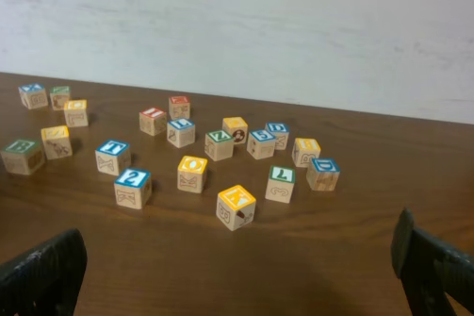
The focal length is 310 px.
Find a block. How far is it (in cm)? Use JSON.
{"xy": [133, 182], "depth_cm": 32.0}
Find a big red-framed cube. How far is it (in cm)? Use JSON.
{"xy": [152, 117], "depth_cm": 44.7}
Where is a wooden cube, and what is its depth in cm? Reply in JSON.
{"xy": [236, 202], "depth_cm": 31.0}
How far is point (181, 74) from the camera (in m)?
0.600
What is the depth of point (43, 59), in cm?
59.3
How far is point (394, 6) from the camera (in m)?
0.525
